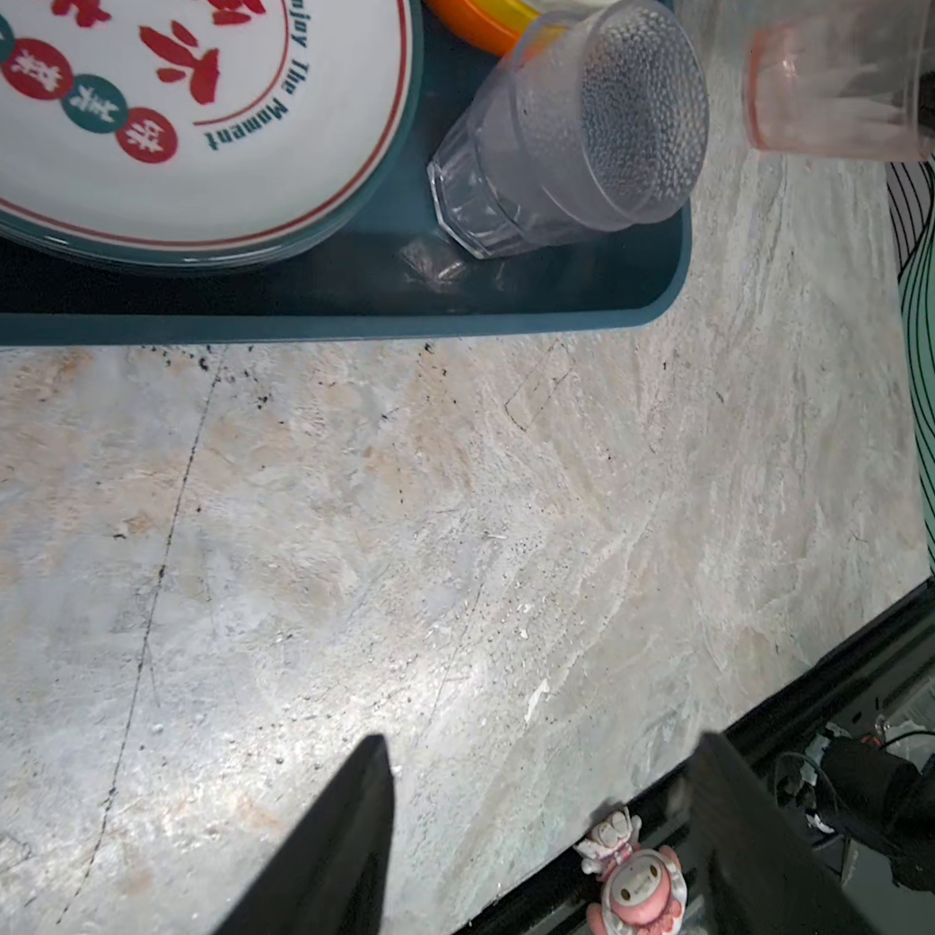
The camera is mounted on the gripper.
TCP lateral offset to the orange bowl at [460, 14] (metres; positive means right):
-0.03
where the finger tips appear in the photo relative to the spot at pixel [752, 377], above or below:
below
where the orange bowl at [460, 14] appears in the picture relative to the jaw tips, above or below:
above
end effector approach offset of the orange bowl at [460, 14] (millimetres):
249
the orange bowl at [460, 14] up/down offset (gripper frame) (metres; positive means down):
-0.12
